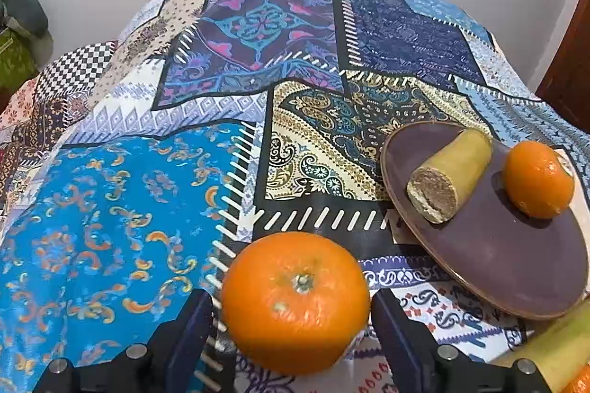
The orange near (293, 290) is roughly 5.5 cm across.
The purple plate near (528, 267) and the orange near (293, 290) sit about 17.1 cm from each other.
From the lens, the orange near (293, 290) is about 10.1 cm away.
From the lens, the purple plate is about 15.2 cm away.
